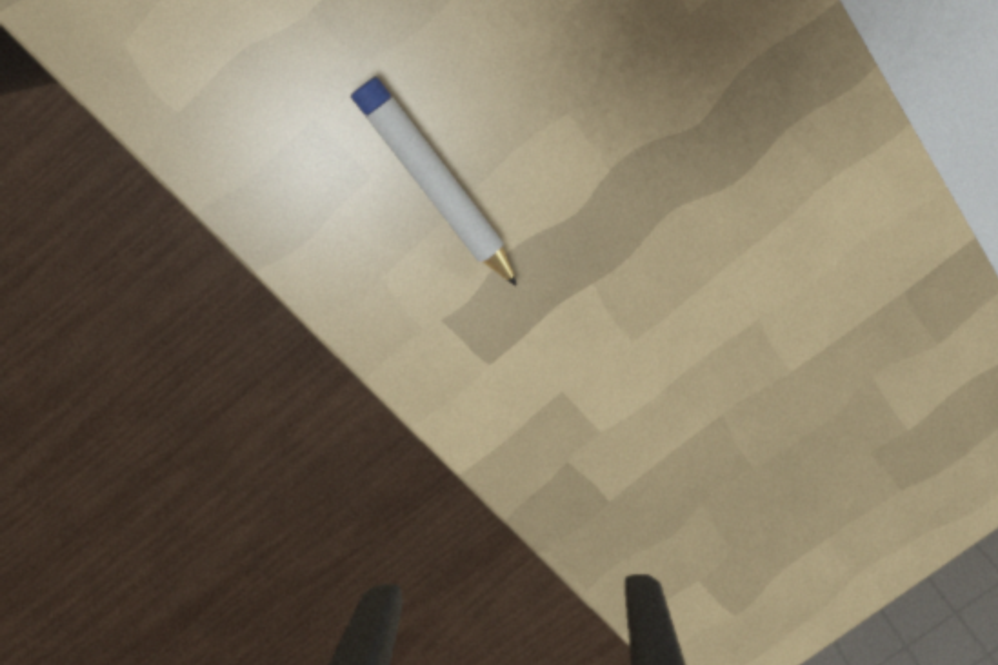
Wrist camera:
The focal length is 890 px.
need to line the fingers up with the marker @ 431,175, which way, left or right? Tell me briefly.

Left!

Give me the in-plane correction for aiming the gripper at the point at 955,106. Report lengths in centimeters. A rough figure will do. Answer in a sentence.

Slide 17 cm to the right and 2 cm up.

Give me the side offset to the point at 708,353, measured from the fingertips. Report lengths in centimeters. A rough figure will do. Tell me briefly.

7 cm to the right, roughly.

